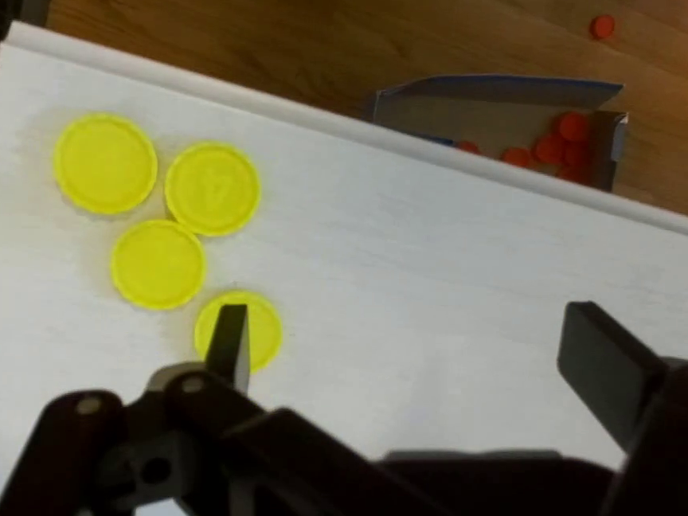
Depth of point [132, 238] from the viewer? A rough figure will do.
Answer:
Around 7 in
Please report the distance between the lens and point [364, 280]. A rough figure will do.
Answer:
Around 8 in
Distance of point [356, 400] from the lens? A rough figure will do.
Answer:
Around 9 in
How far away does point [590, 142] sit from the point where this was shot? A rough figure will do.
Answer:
Around 26 in
